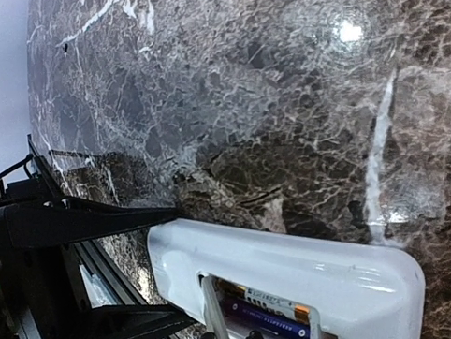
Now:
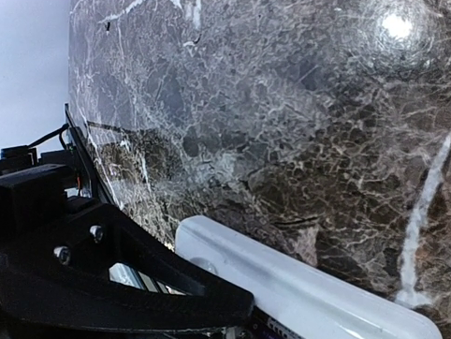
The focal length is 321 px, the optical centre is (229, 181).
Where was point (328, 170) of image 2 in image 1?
[284, 139]
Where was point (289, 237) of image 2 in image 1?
[256, 214]
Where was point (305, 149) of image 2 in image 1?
[260, 124]
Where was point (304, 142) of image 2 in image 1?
[259, 118]
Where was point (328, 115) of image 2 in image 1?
[278, 88]
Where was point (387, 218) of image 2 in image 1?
[346, 172]
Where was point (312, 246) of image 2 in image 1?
[280, 218]
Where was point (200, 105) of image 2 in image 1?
[159, 105]
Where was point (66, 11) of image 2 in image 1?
[23, 42]
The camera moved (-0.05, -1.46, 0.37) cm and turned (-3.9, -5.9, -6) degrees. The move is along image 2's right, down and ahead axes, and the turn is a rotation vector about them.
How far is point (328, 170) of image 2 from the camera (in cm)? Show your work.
Match in image 1: (284, 139)
Lens distortion: small
Corrected for the turn = (284, 139) rotated by (3.9, 5.9, 6) degrees = (325, 123)
Disparity in y = 123 - 170 = -47 px
Pixels from centre = 123 - 181 = -58 px
Depth = (focal length · move down - pixels from centre · move ahead) / disparity = (321 · (-1.46) - (-58) · 0.37) / (-47) = (-468.66 - (-21.46)) / (-47) = -447.2 / (-47) = 9.5 cm
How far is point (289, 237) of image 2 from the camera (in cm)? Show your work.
Match in image 1: (256, 214)
Lens distortion: small
Corrected for the turn = (256, 214) rotated by (3.9, 5.9, 6) degrees = (287, 197)
Disparity in y = 197 - 237 = -40 px
Pixels from centre = 197 - 181 = 16 px
Depth = (focal length · move down - pixels from centre · move ahead) / disparity = (321 · (-1.46) - 16 · 0.37) / (-40) = (-468.66 - 5.92) / (-40) = -474.58 / (-40) = 11.9 cm
